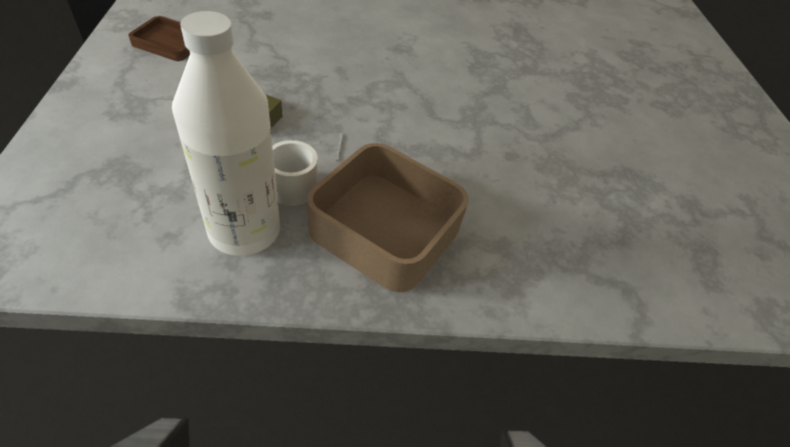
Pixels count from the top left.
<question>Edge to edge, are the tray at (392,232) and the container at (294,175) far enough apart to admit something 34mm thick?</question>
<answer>no</answer>
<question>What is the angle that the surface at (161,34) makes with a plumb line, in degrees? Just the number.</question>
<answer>90</answer>
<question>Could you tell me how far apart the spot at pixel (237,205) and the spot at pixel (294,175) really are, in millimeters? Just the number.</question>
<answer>77</answer>
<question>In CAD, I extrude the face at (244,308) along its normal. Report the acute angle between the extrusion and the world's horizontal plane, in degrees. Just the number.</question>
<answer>90</answer>
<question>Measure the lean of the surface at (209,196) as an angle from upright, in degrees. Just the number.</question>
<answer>0</answer>
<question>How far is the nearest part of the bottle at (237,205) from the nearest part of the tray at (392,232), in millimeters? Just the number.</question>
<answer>26</answer>
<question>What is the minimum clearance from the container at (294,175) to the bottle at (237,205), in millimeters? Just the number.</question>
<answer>9</answer>
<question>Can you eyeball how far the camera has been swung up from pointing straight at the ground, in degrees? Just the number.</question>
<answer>40</answer>
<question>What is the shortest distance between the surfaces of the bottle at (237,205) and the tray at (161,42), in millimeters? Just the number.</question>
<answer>253</answer>
